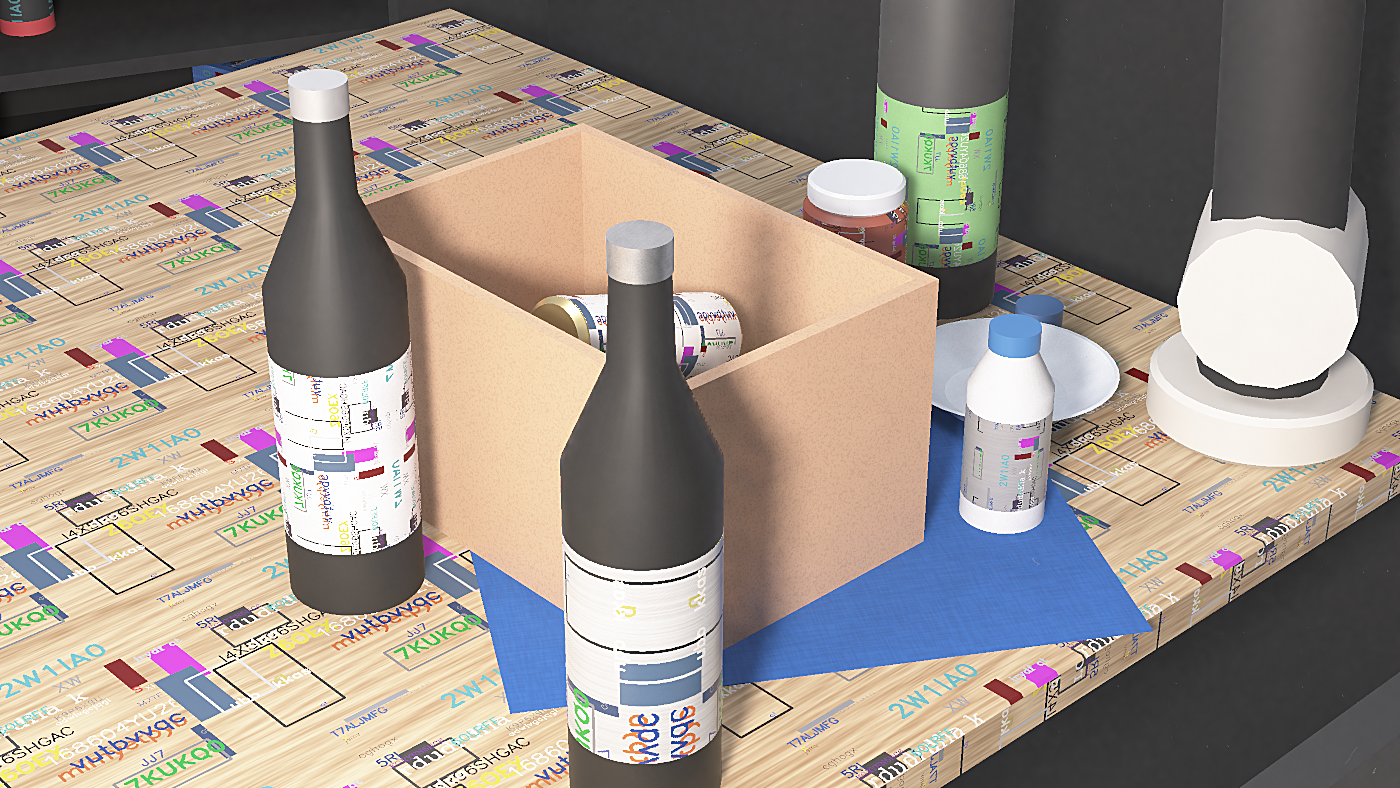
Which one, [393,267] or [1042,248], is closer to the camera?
[393,267]

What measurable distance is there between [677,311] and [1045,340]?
0.320 metres

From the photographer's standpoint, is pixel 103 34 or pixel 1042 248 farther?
pixel 103 34

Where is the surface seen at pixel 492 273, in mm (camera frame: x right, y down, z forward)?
(-129, -75, 1461)

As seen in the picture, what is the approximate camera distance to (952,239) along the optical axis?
1589 millimetres

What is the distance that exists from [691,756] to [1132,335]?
0.592 metres

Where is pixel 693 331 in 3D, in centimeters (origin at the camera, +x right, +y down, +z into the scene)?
(-0.4, -3.6, 134.9)

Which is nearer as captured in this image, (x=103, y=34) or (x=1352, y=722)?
(x=1352, y=722)

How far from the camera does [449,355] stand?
1307 mm

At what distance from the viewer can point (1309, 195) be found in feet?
4.545

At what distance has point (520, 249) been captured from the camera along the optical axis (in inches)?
57.88

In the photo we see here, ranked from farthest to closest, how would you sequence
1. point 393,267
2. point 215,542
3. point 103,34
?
point 103,34
point 215,542
point 393,267

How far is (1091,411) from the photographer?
1.507 metres

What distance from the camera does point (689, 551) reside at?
107.6 cm

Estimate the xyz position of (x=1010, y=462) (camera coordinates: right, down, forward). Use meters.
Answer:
(0.179, 0.039, 1.355)

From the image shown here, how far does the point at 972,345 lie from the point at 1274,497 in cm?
23.8

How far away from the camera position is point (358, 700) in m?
1.236

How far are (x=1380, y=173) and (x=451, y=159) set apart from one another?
70.5 cm

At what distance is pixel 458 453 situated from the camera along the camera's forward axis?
133.5 centimetres

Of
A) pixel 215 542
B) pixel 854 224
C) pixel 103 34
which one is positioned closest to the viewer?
pixel 215 542

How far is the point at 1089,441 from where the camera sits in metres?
1.474

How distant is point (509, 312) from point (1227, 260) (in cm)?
44.0

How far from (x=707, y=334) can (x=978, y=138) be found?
302mm
